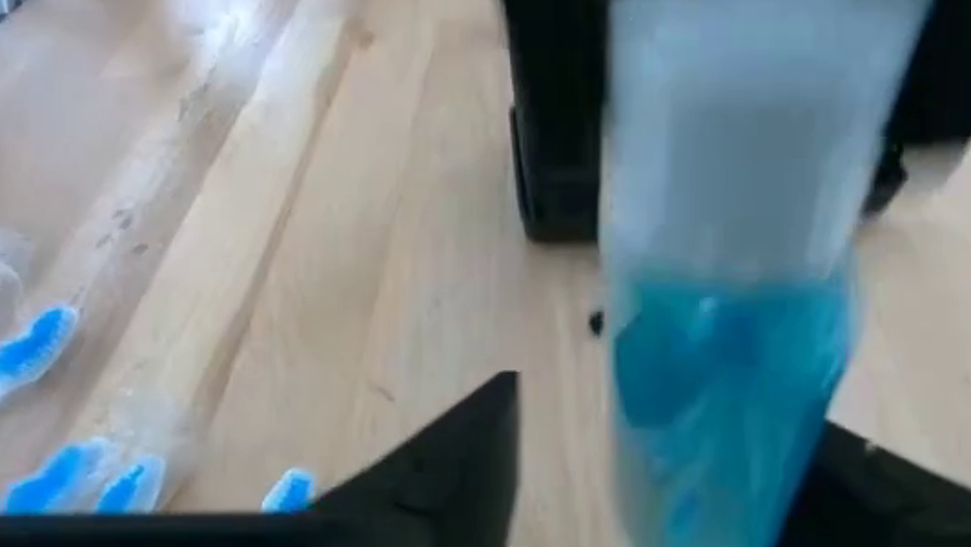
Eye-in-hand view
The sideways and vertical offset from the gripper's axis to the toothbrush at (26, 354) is 7.5 inches left and 1.3 inches down.
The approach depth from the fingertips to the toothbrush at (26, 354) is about 3.2 inches.
